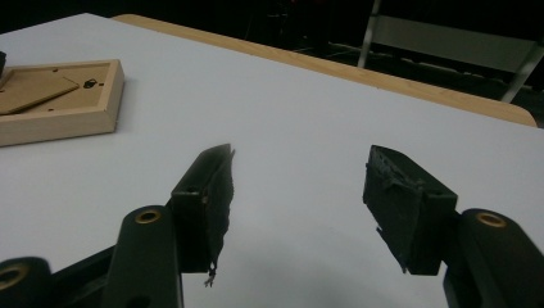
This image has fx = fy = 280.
the spot at pixel 422,161 depth from viewpoint (metres) ... 0.270
the spot at pixel 462,51 depth from viewpoint (metres) ... 1.356
the spot at pixel 465,139 depth from viewpoint (metres) ... 0.299
the spot at pixel 60,265 depth from viewpoint (metres) ... 0.180
the spot at pixel 525,93 depth from viewpoint (metres) ... 1.664
